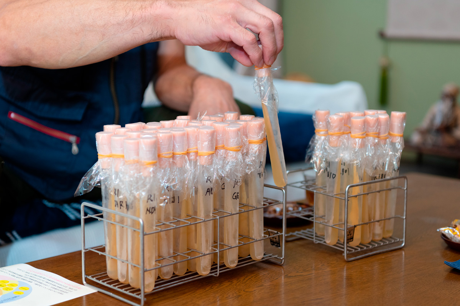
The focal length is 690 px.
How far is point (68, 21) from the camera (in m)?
1.104
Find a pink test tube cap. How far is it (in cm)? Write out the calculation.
Position in the image: (191, 140)
Edges: (191, 126), (192, 159)
Apparent size = √((192 - 191)² + (159 - 126)²) = 33 px
True size ≈ 4.4 cm
Depth = focal length · true size / apparent size = 690 · 4.4 / 33 = 92.0 cm
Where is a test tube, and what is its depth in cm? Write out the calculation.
Position in the image: (148, 206)
Edges: (148, 137), (150, 290)
Apparent size = √((150 - 148)² + (290 - 137)²) = 153 px
True size ≈ 19.0 cm
Depth = focal length · true size / apparent size = 690 · 19.0 / 153 = 85.7 cm
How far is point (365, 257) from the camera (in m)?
1.032
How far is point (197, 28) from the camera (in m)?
1.018
